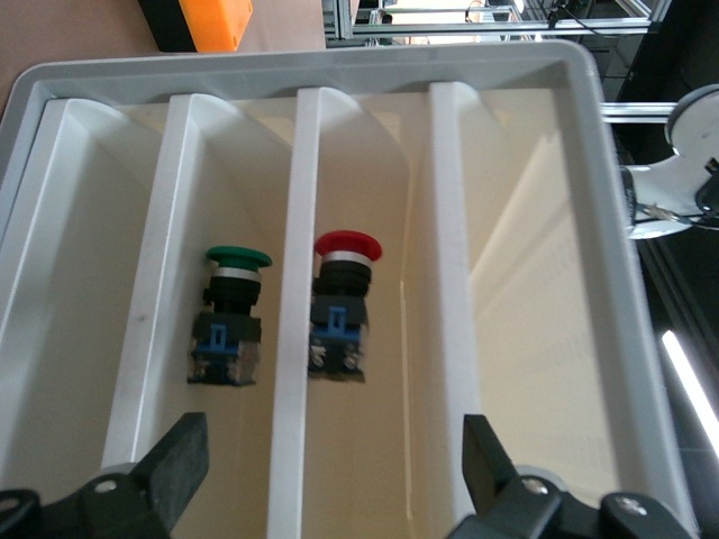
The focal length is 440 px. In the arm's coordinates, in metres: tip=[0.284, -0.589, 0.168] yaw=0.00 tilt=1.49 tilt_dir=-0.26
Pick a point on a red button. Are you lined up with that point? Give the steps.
Red button: at (343, 304)
Where the gripper would land if it went straight down: (335, 438)
Offset right in the picture: about 0.074 m
Offset up in the picture: about 0.023 m
Picture right, in the arm's axes = (cos(yaw), sin(yaw)) = (cos(0.00), sin(0.00)) = (1.000, 0.000)
Picture up, in the arm's axes = (-sin(yaw), cos(yaw)) = (0.000, 1.000)
Move = offset right * picture right + offset up * picture up = 0.074 * (1.000, 0.000) + 0.023 * (0.000, 1.000) = (0.074, 0.023) m
Goal = tip + move = (0.284, -0.589) + (0.074, 0.023) = (0.358, -0.566) m
Distance to move = sqrt(0.074^2 + 0.023^2) = 0.077 m
Lined up (within 0.02 m)? 0.077 >= 0.02, so no
